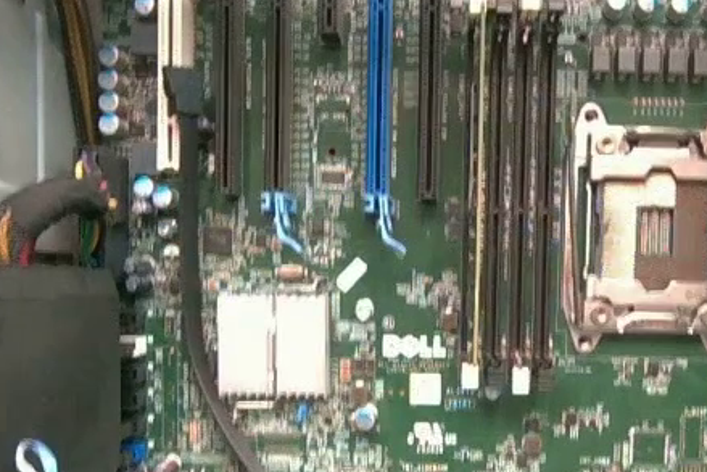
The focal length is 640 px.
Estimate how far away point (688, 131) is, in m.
0.26
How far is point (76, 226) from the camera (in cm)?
23.9
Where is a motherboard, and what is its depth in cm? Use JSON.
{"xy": [514, 253], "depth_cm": 26.5}
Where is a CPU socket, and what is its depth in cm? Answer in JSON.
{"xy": [654, 221], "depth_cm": 26.6}
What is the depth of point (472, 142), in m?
0.26
